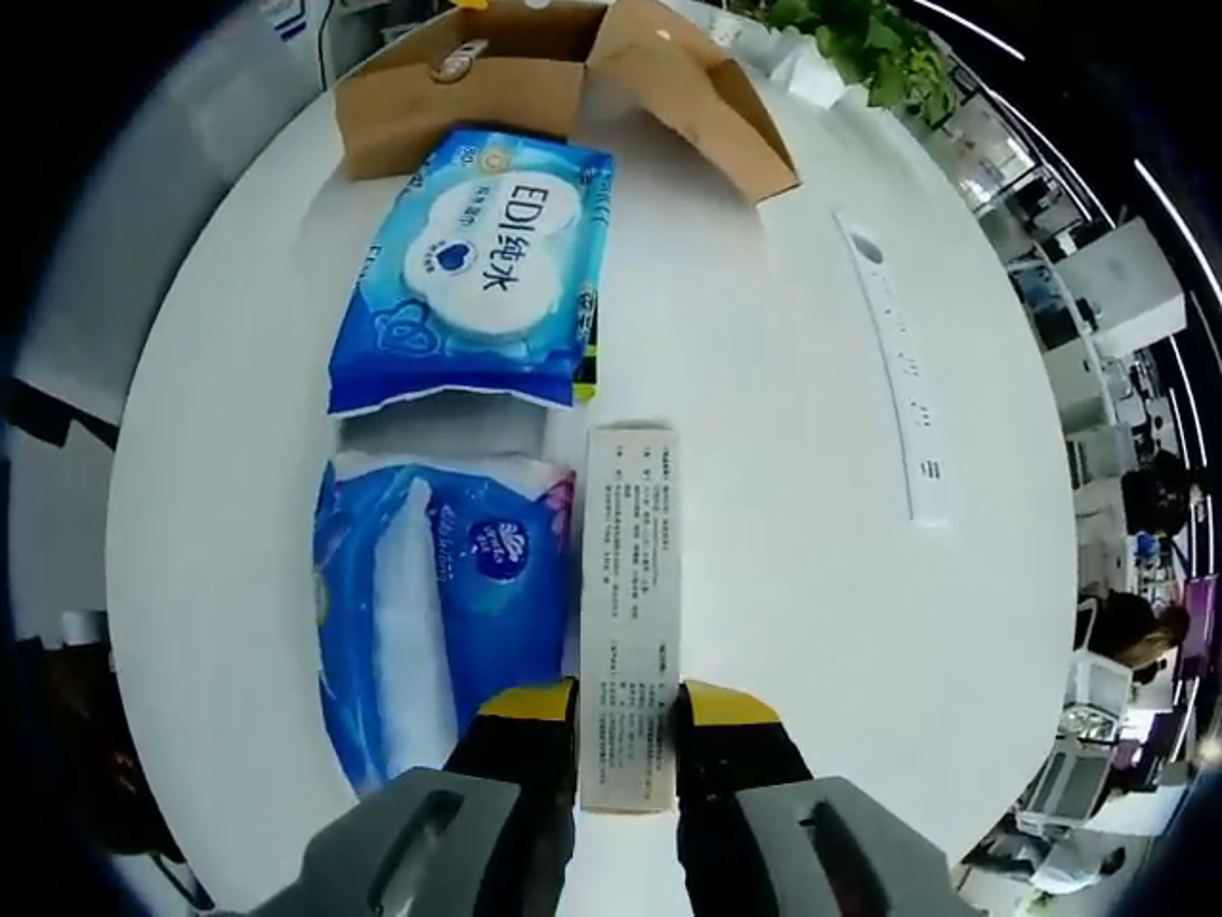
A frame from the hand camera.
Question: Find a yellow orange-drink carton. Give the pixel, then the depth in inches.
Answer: not in this picture

Question: Find a slim carton and give the pixel.
Answer: <631, 612>

